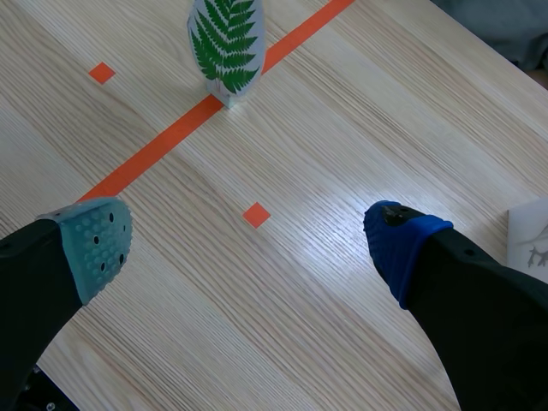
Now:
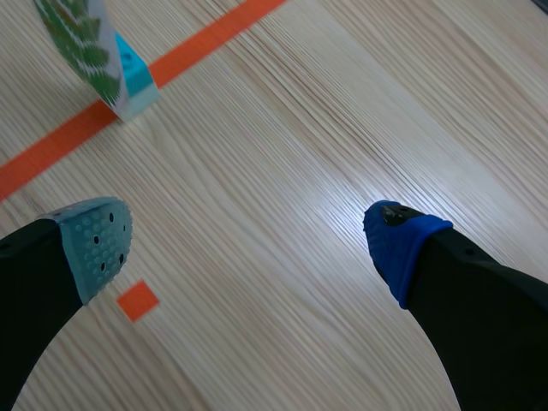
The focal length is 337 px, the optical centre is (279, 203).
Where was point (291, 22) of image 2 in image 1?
[322, 44]
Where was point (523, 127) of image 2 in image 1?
[471, 101]
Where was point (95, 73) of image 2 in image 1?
[230, 71]
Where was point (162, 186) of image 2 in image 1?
[259, 145]
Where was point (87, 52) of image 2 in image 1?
[235, 58]
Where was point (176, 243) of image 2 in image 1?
[275, 179]
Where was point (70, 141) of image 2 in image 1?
[196, 121]
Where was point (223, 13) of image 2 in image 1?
[279, 39]
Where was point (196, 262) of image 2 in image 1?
[289, 190]
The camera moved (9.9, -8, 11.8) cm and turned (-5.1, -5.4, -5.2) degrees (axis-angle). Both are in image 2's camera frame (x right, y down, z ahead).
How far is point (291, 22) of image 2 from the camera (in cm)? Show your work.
Same point in image 1: (322, 44)
Lens distortion: small
Without the rotation = (322, 44) rotated by (5.1, 5.4, 5.2) degrees = (374, 9)
Shift in x = 374 − 291 = 83 px
Pixels from centre = 374 − 279 = 95 px
Depth = (focal length × move right − pixels from centre × move ahead) ÷ shift = (337 × 9.9 − 95 × 11.8) ÷ 83 = (3336.3 − 1121) ÷ 83 = 2215.3 ÷ 83 = 26.7 cm
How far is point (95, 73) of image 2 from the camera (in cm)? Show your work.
Same point in image 1: (230, 71)
Lens distortion: small
Without the rotation = (230, 71) rotated by (5.1, 5.4, 5.2) degrees = (275, 34)
Shift in x = 275 − 95 = 180 px
Pixels from centre = 275 − 279 = -4 px
Depth = (focal length × move right − pixels from centre × move ahead) ÷ shift = (337 × 9.9 − (-4) × 11.8) ÷ 180 = (3336.3 − (-47.2)) ÷ 180 = 3383.5 ÷ 180 = 18.8 cm
